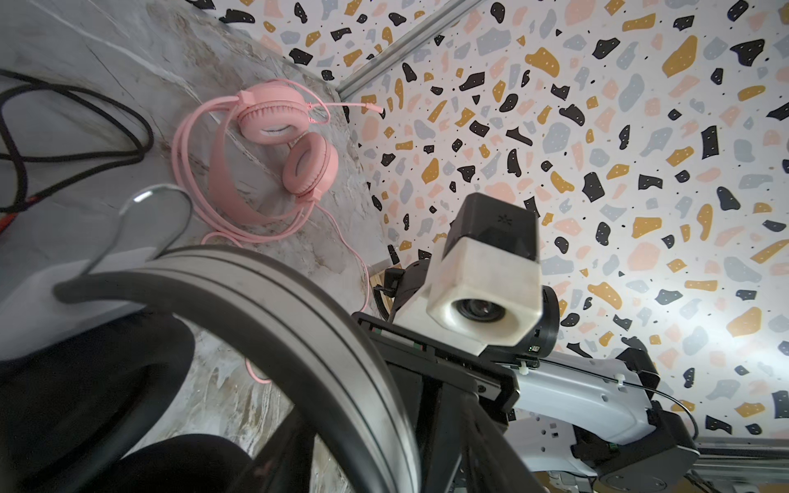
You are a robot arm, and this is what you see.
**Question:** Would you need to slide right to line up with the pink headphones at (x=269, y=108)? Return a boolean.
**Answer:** False

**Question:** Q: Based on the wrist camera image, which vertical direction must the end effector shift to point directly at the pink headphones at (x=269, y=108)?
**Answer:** Up

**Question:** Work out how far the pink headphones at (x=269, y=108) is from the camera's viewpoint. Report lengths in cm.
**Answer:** 36.8 cm

